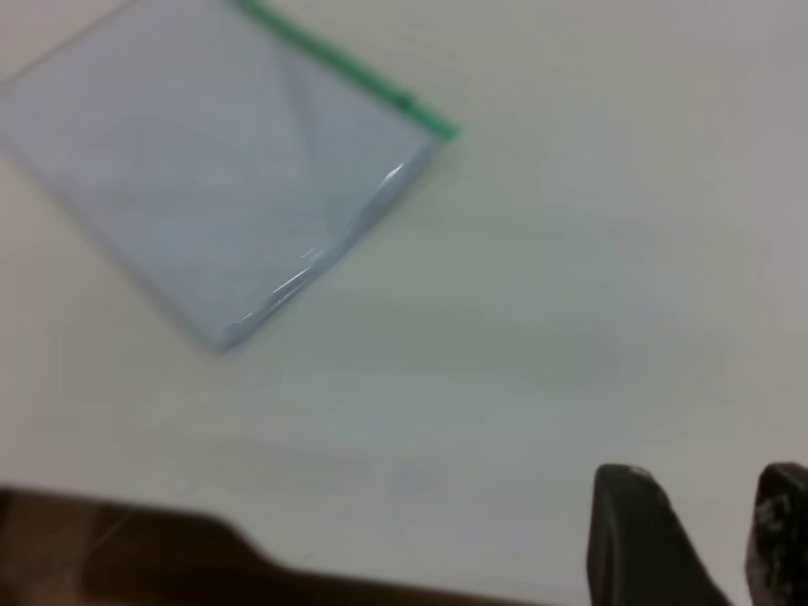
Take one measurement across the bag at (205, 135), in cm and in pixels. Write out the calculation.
Physical size ~ 23.6 cm
Endpoints: (100, 242), (306, 34)
Size in pixels = sqrt((306 - 100)**2 + (242 - 34)**2) = 293 px
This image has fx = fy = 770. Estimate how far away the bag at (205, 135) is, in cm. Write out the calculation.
Distance from the camera = focal length * physical size / size in pixels = 770 * 23.6 / 293 = 62.0 cm
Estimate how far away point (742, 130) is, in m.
0.567
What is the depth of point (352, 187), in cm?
56.5
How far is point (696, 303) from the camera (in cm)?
51.0
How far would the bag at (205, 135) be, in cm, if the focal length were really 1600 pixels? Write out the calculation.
Distance from the camera = focal length * physical size / size in pixels = 1600 * 23.6 / 293 = 128.9 cm
